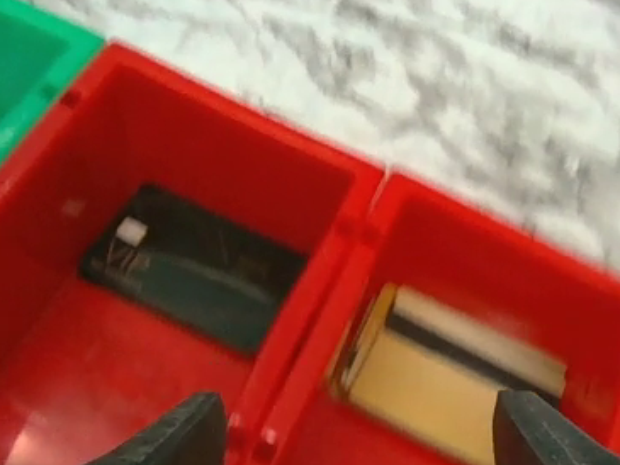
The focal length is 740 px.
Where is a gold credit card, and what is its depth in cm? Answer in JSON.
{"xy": [427, 369], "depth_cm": 32.4}
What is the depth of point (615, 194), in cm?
41.3
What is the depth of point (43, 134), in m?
0.259
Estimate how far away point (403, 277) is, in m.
0.328
